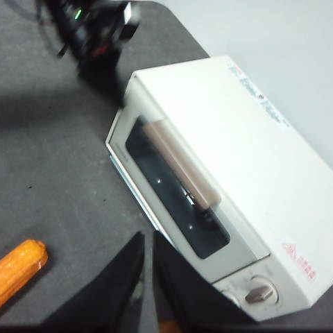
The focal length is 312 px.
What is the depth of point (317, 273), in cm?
34.7
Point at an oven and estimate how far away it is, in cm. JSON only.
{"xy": [225, 138], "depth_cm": 42.0}
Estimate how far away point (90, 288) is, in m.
0.080
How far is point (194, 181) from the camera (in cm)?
37.6
